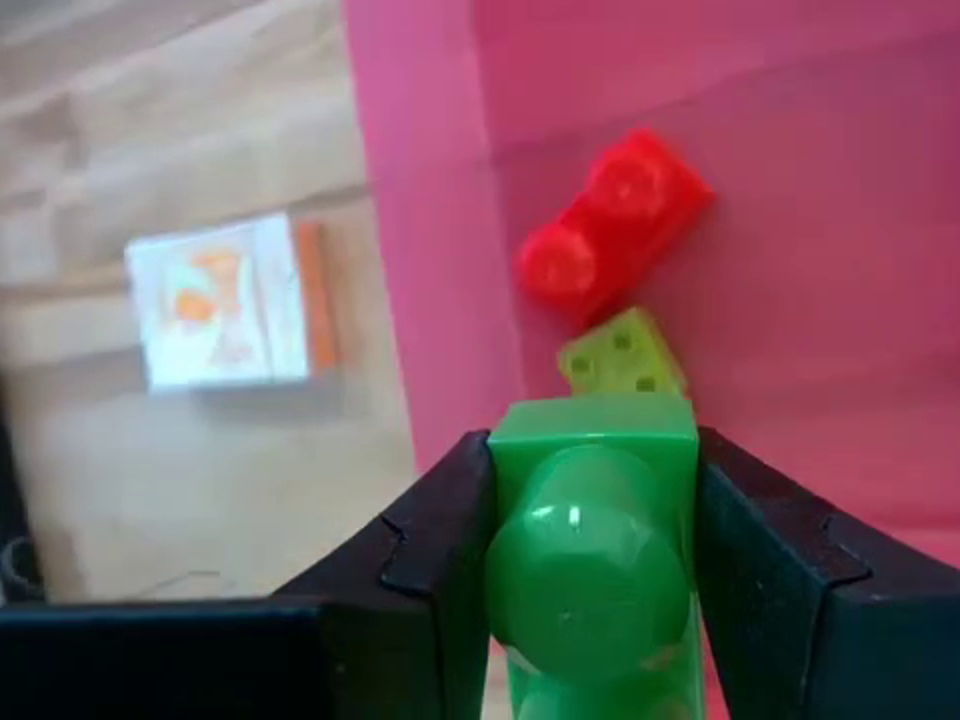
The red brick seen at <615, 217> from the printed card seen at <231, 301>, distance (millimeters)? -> approx 174 mm
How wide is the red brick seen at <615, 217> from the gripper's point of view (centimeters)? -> The red brick seen at <615, 217>: about 3.6 cm.
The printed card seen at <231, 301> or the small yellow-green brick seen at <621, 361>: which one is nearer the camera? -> The small yellow-green brick sits closer.
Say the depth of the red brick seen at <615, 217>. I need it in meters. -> 0.192 m.
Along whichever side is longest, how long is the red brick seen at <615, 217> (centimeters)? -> I make the red brick seen at <615, 217> about 6.1 cm.
